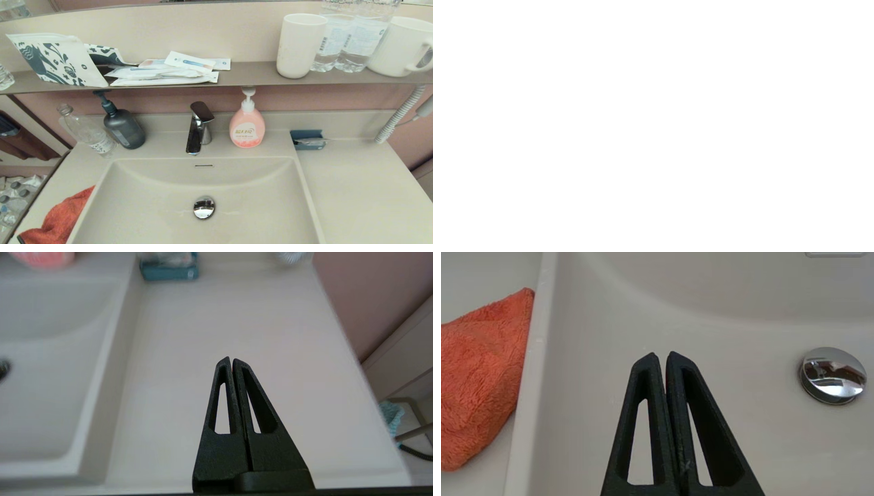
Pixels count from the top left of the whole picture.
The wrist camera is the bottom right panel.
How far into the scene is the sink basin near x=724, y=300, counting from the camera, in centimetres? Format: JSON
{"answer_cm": 48.3}

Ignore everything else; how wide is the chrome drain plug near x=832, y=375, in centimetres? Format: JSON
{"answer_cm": 6.7}

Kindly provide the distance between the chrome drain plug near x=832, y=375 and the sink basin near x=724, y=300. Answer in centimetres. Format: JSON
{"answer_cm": 15.4}

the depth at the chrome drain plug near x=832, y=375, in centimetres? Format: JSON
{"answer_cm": 41.1}

